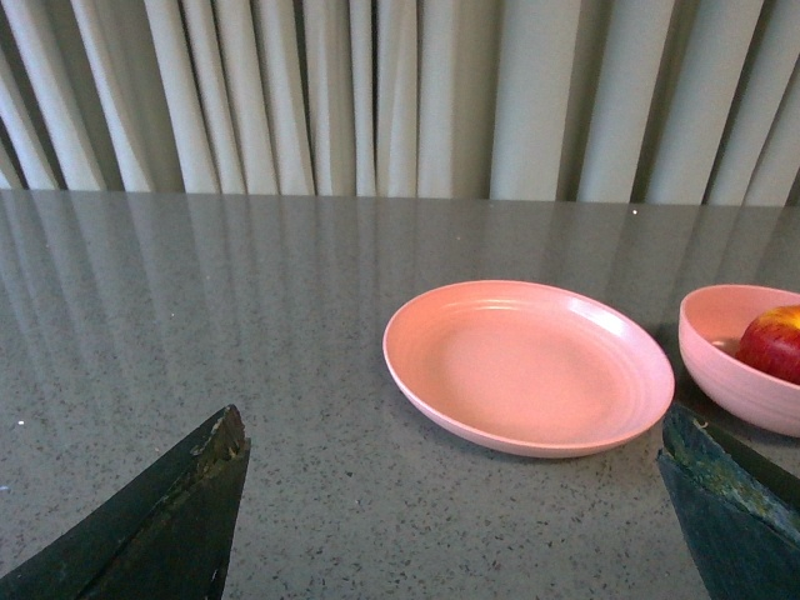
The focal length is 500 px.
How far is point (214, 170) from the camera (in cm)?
72.6
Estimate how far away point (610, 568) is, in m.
0.232
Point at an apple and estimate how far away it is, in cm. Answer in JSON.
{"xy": [770, 340], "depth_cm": 31.3}
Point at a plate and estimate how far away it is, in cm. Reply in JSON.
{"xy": [529, 369], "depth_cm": 36.5}
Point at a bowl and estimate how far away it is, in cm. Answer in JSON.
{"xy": [718, 313], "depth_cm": 37.3}
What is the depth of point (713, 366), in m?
0.298
